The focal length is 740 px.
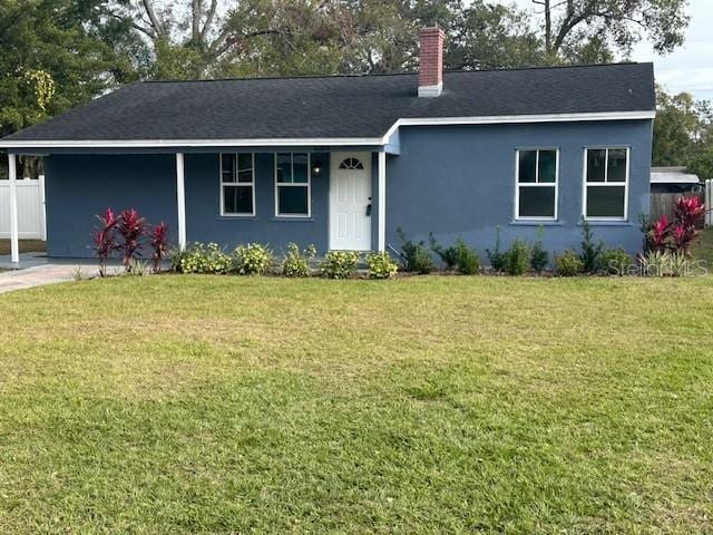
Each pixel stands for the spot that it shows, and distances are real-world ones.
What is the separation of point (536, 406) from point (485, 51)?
102 ft

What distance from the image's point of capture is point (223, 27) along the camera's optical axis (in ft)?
106

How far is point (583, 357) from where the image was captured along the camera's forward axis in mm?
6426

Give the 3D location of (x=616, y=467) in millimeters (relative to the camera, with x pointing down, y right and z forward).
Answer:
(1099, 1430, 4070)

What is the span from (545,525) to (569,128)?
11.4 metres

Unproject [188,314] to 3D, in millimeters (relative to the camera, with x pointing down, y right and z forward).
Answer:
(554, -1962, 8664)

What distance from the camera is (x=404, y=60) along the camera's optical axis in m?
34.1

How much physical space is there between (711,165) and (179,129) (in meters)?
30.1

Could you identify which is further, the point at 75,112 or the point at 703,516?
the point at 75,112

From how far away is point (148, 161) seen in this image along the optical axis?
15.9 meters

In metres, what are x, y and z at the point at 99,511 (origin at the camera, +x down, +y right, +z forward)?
(1.20, -1.27, 3.65)

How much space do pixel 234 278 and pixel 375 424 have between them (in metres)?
7.52

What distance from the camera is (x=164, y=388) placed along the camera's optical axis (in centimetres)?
560

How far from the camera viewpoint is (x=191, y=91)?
17750 millimetres

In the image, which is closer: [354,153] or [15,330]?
[15,330]

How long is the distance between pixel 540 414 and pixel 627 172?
32.1 ft

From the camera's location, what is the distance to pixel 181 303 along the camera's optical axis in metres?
9.44

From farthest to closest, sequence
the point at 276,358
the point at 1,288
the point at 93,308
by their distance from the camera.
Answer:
1. the point at 1,288
2. the point at 93,308
3. the point at 276,358

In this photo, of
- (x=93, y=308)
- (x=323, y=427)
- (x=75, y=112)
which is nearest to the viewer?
(x=323, y=427)

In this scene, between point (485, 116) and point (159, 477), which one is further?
point (485, 116)

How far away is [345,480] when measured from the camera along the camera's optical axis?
3.96m

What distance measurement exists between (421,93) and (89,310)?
358 inches

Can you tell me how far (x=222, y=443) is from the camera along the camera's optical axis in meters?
4.50
